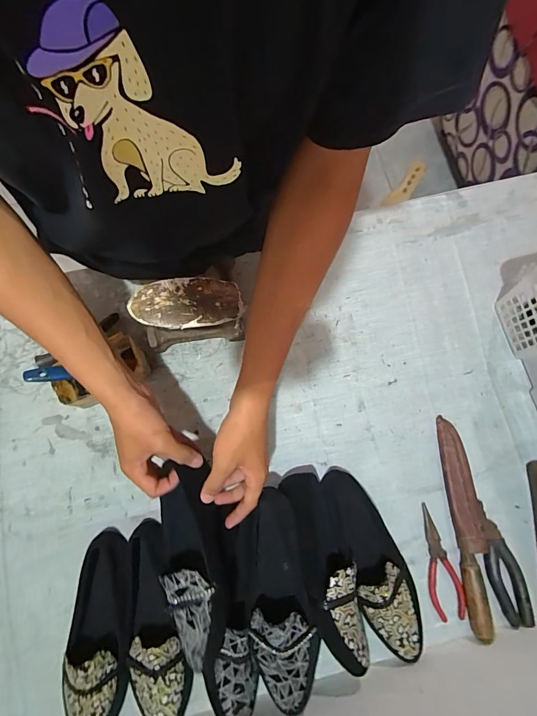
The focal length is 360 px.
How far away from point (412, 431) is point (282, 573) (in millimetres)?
285

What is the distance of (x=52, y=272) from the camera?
0.370m

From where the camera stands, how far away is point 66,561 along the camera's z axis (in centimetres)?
52.9

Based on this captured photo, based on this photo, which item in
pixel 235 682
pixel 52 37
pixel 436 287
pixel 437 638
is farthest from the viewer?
pixel 436 287

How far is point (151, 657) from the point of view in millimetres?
449

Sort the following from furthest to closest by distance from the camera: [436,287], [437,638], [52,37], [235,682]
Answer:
[436,287] > [437,638] > [235,682] > [52,37]

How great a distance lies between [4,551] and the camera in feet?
1.738

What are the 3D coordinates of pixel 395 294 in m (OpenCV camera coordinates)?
(0.220, -0.110, 0.627)

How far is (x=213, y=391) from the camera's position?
1.928 ft

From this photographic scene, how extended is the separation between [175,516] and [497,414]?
1.706 feet

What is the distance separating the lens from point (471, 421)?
586 mm

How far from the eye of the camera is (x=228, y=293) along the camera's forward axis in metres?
0.446

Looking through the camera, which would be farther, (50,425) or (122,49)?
(50,425)

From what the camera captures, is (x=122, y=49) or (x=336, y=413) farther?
(x=336, y=413)

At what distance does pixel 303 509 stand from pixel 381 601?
14.9 centimetres

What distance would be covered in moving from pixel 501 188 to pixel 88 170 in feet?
2.329

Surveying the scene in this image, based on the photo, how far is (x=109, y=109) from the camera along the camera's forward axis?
8.46 inches

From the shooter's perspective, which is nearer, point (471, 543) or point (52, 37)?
point (52, 37)

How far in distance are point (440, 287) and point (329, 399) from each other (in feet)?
0.906

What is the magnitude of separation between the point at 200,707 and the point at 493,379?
650 millimetres

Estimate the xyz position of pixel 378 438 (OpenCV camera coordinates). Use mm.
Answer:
(174, 127, 571)

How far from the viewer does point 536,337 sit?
0.542 metres

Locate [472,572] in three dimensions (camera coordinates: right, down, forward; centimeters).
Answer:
(29.0, 30.5, 51.5)
